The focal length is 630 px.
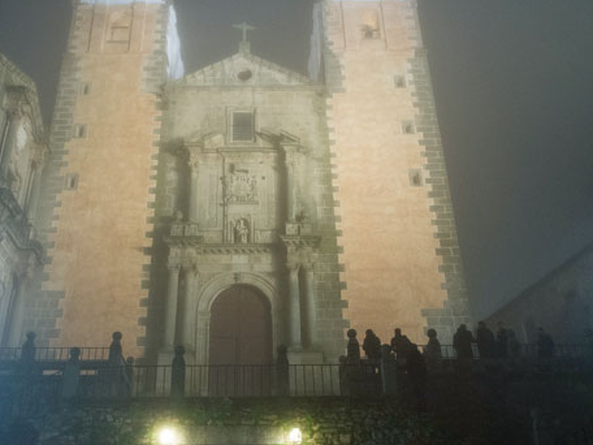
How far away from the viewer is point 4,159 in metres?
21.7

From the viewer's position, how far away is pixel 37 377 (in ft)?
47.6

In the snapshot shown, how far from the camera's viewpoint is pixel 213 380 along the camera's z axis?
18808mm

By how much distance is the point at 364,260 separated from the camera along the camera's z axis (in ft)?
70.7

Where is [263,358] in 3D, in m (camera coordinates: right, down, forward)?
(-1.05, 4.28, 19.79)

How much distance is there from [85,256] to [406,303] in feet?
35.7

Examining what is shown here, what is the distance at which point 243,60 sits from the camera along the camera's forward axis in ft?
83.3

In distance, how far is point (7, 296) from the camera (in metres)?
21.3

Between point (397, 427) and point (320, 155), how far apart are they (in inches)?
484

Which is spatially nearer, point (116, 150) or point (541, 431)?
point (541, 431)

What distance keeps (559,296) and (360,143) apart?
40.4ft

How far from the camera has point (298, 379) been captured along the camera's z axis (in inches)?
740

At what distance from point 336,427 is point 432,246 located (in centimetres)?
1010

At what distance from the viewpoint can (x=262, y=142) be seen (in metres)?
23.4

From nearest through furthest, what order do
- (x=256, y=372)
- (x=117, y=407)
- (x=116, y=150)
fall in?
(x=117, y=407) < (x=256, y=372) < (x=116, y=150)

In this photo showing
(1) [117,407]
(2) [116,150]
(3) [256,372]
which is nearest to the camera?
(1) [117,407]

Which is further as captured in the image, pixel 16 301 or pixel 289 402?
pixel 16 301

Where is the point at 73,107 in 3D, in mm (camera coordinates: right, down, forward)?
(-8678, -4479, 24263)

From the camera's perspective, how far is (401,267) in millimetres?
21578

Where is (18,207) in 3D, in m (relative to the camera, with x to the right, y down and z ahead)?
(-9.76, -0.53, 21.71)

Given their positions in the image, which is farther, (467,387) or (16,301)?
(16,301)

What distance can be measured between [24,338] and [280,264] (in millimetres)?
8736

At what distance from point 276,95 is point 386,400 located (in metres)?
14.2
